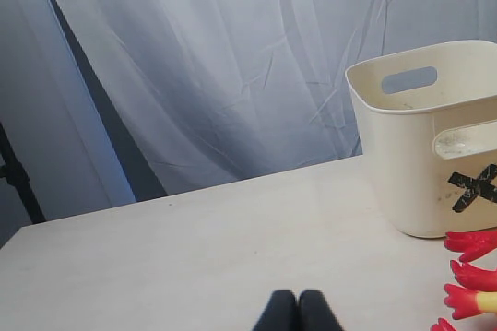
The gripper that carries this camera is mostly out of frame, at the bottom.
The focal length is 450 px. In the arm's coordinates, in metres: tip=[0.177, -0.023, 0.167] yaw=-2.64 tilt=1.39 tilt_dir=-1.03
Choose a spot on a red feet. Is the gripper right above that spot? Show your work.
Red feet: pixel (470, 244)
Where the gripper would land: below the image
Gap right in the image ~ 0.105 m
Gap up in the image ~ 0.181 m
Image right, in the arm's axes = (cos(yaw), sin(yaw)) = (cos(-2.64), sin(-2.64)) = (-0.877, -0.481)
Image up, in the arm's axes = (-sin(yaw), cos(yaw)) = (0.481, -0.877)
Move = gap right * image right + gap up * image up = 0.105 * (-0.877, -0.481) + 0.181 * (0.481, -0.877) = (-0.005, -0.209) m
New position = tip + move = (0.177, -0.023) + (-0.005, -0.209) = (0.172, -0.232) m
Distance to move = sqrt((-0.005)**2 + (-0.209)**2) = 0.209 m
Lined up (within 0.02 m)? 0.209 >= 0.02, so no
